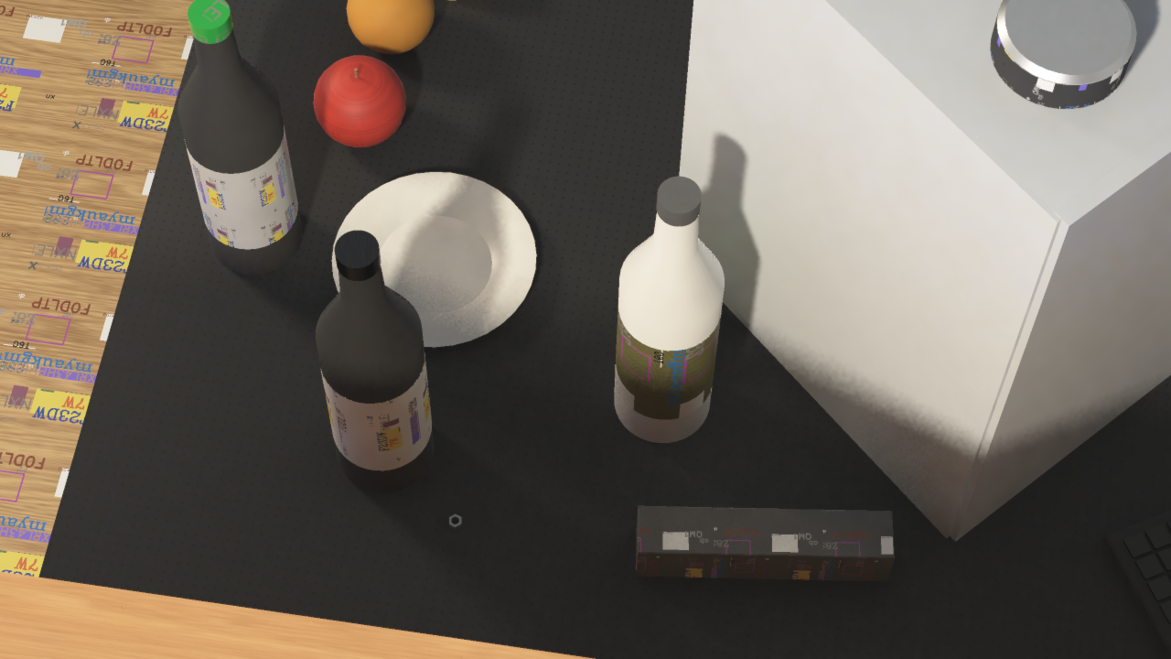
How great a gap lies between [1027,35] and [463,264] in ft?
2.042

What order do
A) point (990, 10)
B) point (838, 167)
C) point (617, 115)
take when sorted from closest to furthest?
point (990, 10) < point (838, 167) < point (617, 115)

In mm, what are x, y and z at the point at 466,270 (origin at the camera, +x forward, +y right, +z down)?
(1910, -97, -48)

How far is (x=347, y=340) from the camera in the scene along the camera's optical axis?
5.369 ft

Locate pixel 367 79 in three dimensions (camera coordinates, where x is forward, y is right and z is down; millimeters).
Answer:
(1921, -178, -205)

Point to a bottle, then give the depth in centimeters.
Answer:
(238,150), 175.4 centimeters

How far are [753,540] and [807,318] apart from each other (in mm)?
174

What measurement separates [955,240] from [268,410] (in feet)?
1.977

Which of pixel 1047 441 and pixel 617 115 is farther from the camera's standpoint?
pixel 617 115

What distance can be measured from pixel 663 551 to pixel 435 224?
0.361 metres

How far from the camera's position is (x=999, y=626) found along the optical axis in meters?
1.768

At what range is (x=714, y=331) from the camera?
1.720 meters

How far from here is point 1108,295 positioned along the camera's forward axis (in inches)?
61.96

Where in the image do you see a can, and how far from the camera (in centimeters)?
(1063, 49), 142.2 centimeters

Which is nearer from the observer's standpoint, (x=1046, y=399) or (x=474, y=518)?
(x=1046, y=399)

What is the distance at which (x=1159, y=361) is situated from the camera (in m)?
1.816

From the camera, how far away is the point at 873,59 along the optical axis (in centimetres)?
147.4

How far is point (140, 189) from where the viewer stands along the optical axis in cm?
274.3

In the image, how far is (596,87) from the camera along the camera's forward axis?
200.5 centimetres
